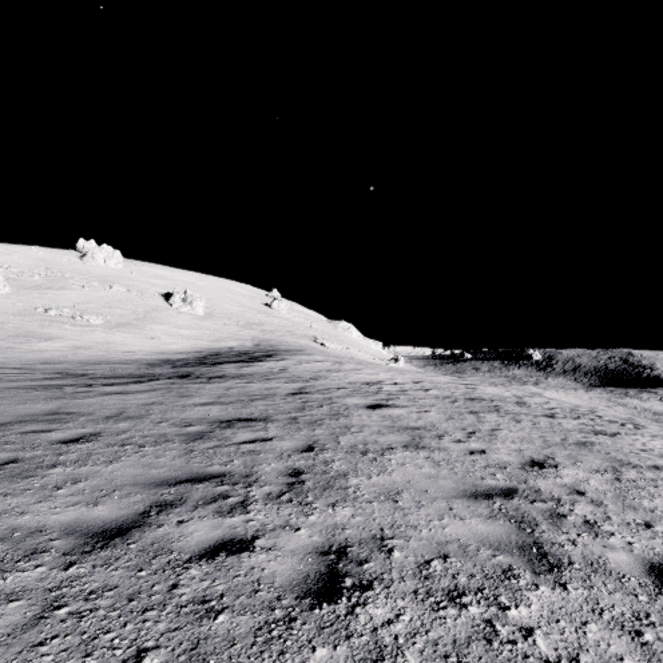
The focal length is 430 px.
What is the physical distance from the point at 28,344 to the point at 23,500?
107 ft

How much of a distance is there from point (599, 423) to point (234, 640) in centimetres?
1548

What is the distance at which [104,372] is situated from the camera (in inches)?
781

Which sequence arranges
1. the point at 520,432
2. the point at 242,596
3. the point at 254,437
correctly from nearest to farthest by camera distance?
the point at 242,596 → the point at 254,437 → the point at 520,432

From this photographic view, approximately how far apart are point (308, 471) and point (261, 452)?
3.87 ft

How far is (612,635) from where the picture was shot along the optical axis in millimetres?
3205

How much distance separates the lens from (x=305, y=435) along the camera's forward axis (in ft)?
28.3

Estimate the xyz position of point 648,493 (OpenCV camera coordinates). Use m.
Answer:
(4.80, 2.48, 6.94)

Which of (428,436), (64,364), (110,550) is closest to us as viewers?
(110,550)

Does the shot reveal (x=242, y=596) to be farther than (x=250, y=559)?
No

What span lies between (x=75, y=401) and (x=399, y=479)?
30.2 feet

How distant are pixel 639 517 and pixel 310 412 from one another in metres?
7.06

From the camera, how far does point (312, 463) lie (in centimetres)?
674

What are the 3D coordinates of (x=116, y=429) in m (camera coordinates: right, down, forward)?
(-4.25, 1.96, 8.16)

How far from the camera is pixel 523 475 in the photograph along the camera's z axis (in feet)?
23.5

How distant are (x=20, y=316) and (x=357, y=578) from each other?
4550 centimetres

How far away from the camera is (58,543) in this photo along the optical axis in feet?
12.2

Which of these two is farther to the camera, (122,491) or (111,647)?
(122,491)

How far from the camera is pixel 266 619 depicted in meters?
2.95

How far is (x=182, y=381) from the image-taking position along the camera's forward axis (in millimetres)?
16698

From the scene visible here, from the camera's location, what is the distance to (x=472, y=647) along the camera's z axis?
9.49 feet

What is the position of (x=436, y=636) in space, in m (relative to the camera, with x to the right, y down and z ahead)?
(0.69, 2.05, 2.96)

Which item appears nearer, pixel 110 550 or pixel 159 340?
pixel 110 550
